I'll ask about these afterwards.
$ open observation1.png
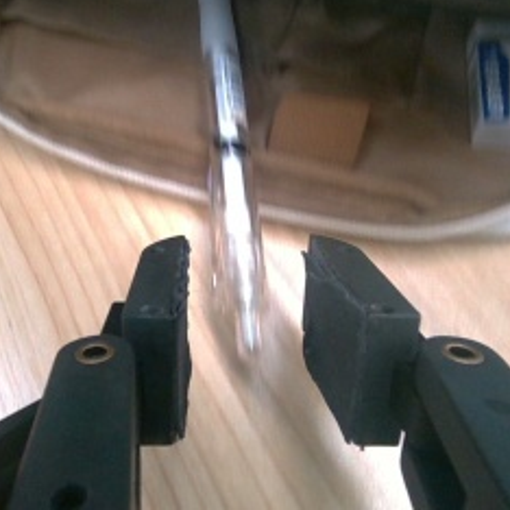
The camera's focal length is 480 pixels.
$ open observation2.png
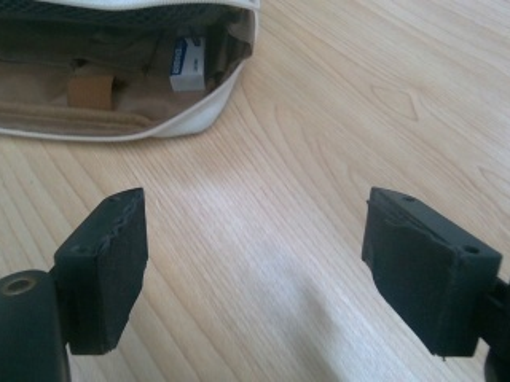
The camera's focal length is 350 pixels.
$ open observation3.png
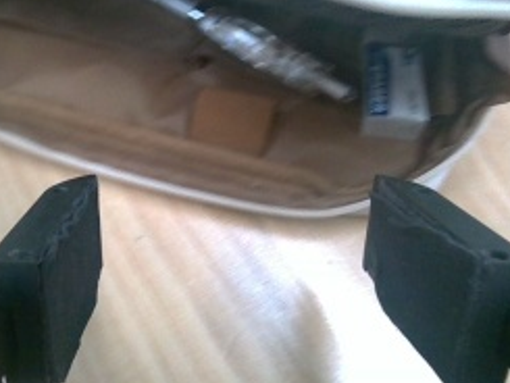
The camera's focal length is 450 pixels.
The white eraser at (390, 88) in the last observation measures 1.9 cm across.
